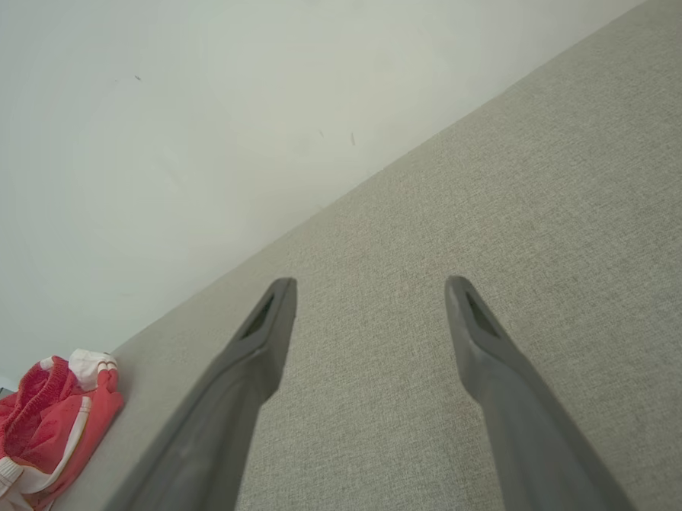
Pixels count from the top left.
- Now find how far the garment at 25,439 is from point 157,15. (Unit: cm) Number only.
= 49.7
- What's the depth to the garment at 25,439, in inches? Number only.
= 16.1
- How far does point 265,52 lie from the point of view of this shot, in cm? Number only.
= 48.6
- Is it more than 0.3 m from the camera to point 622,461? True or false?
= False.
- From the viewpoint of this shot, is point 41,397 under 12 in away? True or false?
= False.
